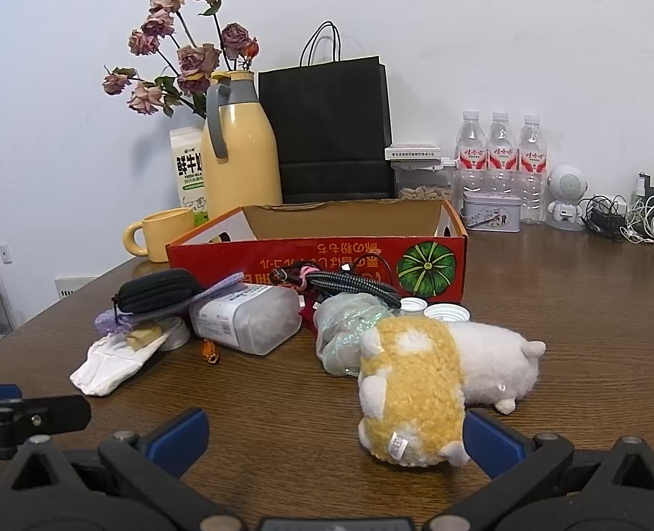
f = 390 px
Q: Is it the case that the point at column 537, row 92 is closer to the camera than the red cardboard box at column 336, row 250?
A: no
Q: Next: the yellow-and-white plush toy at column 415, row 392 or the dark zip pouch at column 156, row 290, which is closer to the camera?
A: the yellow-and-white plush toy
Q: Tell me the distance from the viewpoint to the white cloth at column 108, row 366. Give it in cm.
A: about 29.3 centimeters
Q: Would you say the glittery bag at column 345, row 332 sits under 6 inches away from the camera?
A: no
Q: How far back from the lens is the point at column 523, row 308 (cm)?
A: about 36.1 centimeters
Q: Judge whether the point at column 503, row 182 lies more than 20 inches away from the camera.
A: yes
